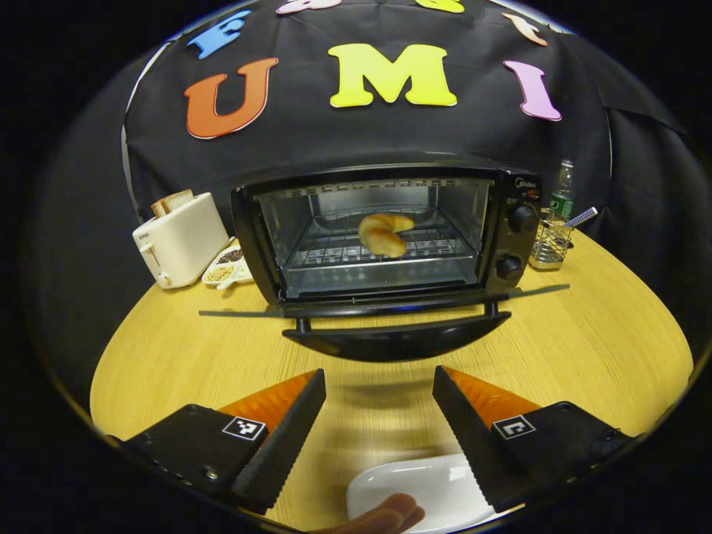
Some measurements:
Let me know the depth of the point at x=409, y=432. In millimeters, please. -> 153 millimeters
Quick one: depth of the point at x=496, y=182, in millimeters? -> 190 millimeters
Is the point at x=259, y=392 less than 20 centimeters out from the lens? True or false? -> True
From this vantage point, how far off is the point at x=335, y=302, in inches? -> 11.4 inches
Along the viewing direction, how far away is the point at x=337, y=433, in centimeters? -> 16.0 centimeters
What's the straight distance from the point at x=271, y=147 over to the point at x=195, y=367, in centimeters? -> 55.4 centimeters
